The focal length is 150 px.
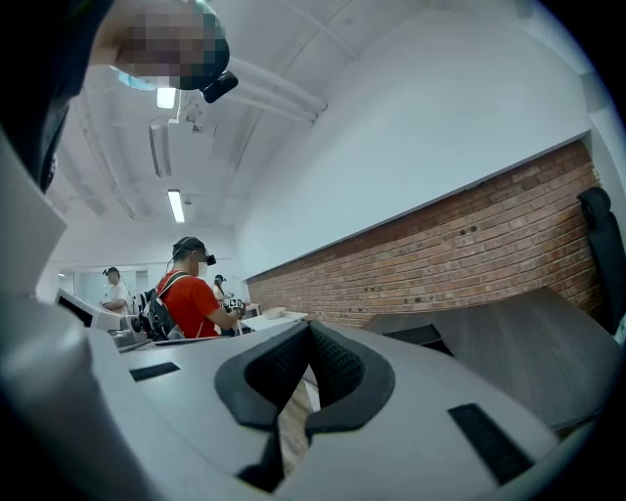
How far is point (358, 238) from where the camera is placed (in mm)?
1199

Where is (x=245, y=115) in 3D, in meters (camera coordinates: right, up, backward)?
(-0.813, 1.609, -1.398)

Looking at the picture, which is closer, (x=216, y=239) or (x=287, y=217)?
(x=287, y=217)

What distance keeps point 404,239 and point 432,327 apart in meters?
0.598

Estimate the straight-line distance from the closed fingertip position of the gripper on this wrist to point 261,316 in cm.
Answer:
196.9

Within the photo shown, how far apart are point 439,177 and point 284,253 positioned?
1.706 m

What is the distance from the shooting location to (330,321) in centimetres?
144.1

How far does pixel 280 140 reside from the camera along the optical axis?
6.143 feet

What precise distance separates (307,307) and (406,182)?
163.2cm

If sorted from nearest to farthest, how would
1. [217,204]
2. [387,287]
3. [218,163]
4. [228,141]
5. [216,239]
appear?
[387,287], [228,141], [218,163], [217,204], [216,239]

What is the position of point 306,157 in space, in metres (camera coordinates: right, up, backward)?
(-0.047, 0.962, -1.478)

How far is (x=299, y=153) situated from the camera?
5.153 feet

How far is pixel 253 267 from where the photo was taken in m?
2.768

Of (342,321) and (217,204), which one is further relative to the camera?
(217,204)

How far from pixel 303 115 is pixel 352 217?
4.079 feet

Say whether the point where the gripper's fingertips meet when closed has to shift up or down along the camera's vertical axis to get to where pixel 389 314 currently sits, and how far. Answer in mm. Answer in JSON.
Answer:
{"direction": "down", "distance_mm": 474}

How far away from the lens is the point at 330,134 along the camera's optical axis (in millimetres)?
1207

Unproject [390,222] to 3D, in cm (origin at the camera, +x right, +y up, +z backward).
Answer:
(58.1, 15.8, -98.4)

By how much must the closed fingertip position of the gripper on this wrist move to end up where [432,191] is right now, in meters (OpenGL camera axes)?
(0.687, 0.349, -0.547)

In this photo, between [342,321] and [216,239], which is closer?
[342,321]

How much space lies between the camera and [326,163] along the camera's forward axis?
1263 millimetres

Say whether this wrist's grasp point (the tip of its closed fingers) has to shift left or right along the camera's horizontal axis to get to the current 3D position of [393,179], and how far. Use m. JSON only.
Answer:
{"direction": "right", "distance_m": 0.537}

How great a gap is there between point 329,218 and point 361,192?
0.367m

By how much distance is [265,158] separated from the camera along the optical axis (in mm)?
2130

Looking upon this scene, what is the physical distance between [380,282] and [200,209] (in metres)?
3.908

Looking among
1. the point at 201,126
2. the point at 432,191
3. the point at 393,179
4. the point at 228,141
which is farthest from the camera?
the point at 228,141

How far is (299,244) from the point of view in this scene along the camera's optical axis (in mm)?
1598
